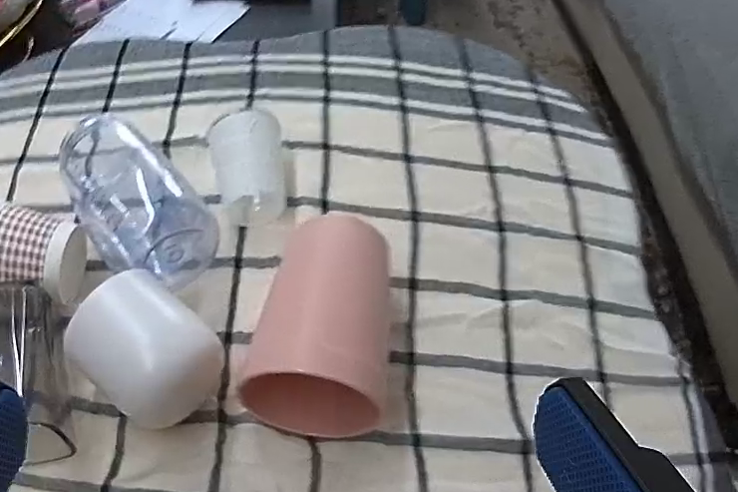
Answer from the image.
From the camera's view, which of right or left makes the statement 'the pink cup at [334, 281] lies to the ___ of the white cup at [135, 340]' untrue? left
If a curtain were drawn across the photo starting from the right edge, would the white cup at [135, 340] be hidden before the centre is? no
